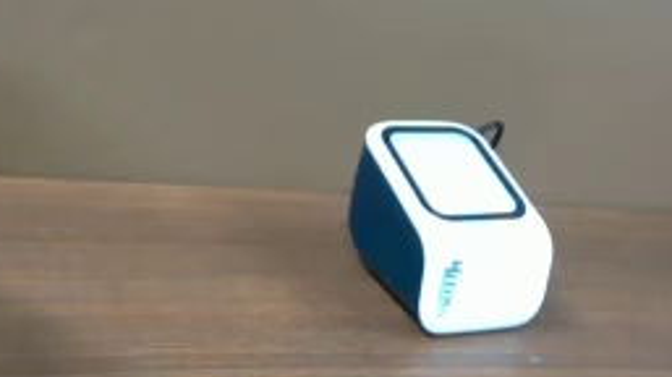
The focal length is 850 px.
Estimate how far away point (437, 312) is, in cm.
48.1
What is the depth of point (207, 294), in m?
0.503
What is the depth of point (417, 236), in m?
0.476
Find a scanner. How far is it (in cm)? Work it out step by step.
Pixel: (453, 229)
Opposite edges: (349, 229), (547, 229)
Span in pixels = 547 − 349 = 198 px
Physical span ≈ 12.0 cm
Depth = focal length × physical span / span in pixels = 850 × 12.0 / 198 = 51.5 cm
